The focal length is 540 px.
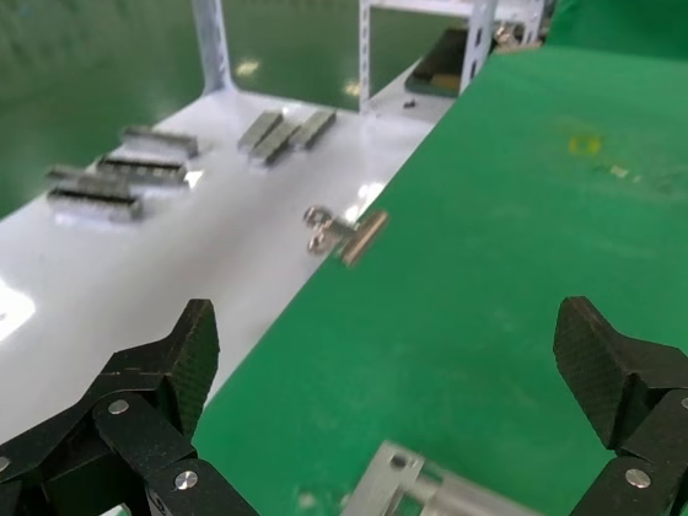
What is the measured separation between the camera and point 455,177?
0.52 m

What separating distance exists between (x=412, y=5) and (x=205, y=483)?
149.6cm

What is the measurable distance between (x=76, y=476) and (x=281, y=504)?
0.672 feet

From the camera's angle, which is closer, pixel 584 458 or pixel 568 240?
pixel 584 458

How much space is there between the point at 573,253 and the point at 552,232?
0.094 ft

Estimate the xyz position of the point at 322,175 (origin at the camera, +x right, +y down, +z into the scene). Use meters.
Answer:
(-0.029, -0.113, 0.739)

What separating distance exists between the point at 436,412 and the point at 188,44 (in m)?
3.24

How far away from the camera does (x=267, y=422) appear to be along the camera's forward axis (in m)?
0.32

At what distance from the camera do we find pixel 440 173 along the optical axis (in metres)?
0.53

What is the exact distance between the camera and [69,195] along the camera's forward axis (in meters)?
0.69

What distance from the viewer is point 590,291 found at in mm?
399

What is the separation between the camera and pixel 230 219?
2.184 feet

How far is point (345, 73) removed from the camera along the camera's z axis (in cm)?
267.1

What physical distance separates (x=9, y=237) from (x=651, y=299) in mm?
688

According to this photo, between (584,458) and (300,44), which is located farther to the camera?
(300,44)

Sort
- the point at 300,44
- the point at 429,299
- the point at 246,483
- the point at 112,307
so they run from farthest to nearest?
the point at 300,44
the point at 112,307
the point at 429,299
the point at 246,483

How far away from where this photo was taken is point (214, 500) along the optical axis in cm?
8.2

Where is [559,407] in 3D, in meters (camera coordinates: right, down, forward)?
(0.133, 0.092, 0.323)

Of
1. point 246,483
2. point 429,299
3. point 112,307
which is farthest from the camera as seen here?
point 112,307

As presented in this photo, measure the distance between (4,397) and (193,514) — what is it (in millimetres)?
492

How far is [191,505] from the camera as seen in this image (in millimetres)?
81

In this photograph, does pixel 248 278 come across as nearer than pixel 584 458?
No

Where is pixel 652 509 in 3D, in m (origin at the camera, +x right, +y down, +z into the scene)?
(0.047, 0.038, 0.078)
